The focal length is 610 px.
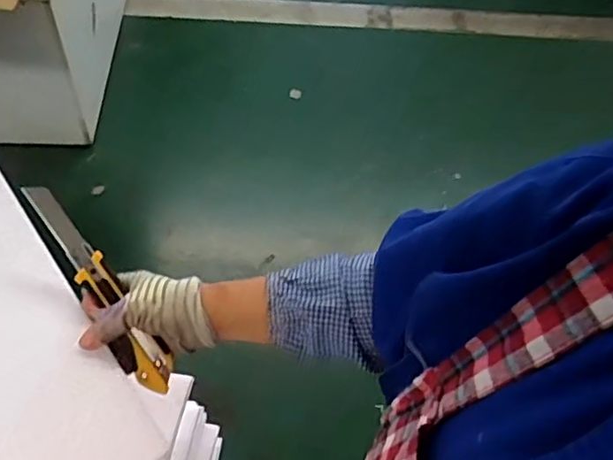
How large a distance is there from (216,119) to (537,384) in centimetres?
200.7

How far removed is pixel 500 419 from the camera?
26.8 centimetres

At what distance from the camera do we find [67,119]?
6.001ft

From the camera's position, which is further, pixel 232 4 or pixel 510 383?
pixel 232 4

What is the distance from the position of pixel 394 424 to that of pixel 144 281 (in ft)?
0.904

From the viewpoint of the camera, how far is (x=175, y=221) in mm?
2001

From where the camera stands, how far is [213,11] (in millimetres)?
2398

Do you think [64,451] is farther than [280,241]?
No

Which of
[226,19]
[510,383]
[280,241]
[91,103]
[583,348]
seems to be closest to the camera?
[583,348]

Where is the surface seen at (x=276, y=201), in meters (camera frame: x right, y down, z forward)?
(-0.103, -0.098, 2.065)

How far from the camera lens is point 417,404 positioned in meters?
0.333

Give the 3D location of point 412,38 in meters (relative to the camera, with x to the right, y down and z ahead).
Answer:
(0.486, -0.878, 2.793)

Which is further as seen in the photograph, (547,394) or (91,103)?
(91,103)

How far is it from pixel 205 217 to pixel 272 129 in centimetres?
42.8

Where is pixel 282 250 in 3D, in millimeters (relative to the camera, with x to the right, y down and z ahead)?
(-84, 72, 2102)

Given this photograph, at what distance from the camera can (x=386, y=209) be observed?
216.1cm

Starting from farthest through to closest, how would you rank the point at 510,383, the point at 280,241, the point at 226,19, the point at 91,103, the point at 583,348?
1. the point at 226,19
2. the point at 280,241
3. the point at 91,103
4. the point at 510,383
5. the point at 583,348

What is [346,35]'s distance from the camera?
8.842 feet

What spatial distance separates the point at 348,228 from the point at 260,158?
1.310ft

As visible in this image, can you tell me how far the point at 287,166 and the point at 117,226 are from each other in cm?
61.7

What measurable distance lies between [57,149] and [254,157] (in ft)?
2.133

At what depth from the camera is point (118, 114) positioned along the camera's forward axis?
2010 millimetres

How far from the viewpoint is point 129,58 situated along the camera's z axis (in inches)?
84.27
